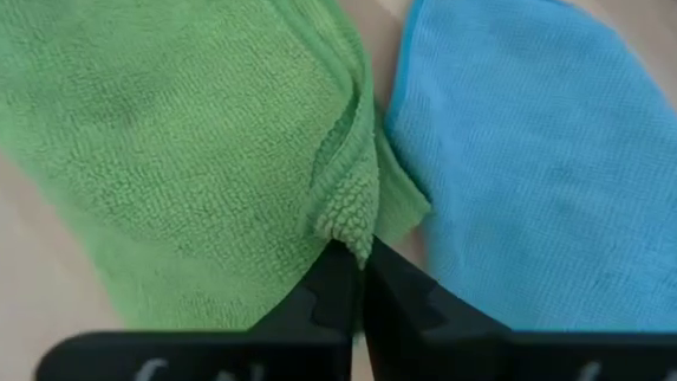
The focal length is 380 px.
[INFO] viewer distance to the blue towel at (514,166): 169 millimeters
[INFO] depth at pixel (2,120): 166 millimeters
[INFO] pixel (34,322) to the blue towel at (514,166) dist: 238 millimeters
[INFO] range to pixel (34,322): 181 millimeters
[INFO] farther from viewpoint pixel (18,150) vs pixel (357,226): pixel (18,150)
